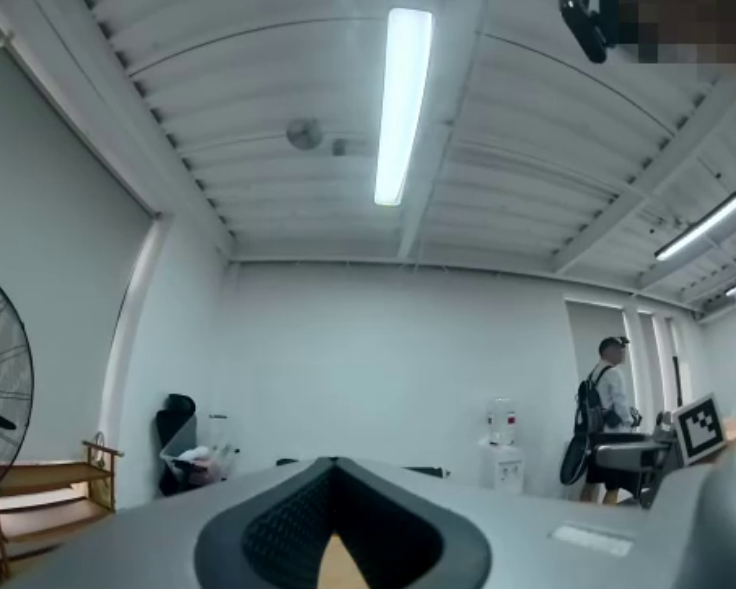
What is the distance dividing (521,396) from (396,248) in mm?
2086

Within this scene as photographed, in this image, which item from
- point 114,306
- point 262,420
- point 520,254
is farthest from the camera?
point 520,254

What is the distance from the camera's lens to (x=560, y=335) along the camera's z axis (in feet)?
8.724

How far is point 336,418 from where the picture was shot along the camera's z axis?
2.070 metres

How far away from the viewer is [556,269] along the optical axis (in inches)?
110.01

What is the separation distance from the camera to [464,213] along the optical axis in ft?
7.597

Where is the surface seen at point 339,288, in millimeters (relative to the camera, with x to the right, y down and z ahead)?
(-306, -66, 2667)

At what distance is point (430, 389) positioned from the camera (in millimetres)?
2269

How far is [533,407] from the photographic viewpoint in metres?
2.255

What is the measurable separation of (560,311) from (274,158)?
11.646ft

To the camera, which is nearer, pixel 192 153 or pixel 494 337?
pixel 192 153

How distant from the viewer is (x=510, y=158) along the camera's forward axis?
1.723 m

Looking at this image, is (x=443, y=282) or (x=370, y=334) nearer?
(x=370, y=334)

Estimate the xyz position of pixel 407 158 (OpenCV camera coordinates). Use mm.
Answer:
(243, -795, 1392)

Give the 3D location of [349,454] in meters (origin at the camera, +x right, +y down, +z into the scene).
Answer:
(-0.138, 1.455, 1.934)

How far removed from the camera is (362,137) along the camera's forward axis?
5.384 feet

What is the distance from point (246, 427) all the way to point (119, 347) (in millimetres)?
1351

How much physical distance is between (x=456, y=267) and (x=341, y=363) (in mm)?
1752

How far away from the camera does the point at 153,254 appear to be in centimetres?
151.3

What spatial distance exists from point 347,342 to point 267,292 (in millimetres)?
1062

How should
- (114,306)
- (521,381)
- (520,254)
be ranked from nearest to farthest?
(114,306) → (521,381) → (520,254)

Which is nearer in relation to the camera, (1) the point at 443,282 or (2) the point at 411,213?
(2) the point at 411,213

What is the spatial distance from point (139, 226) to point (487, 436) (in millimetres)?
3633
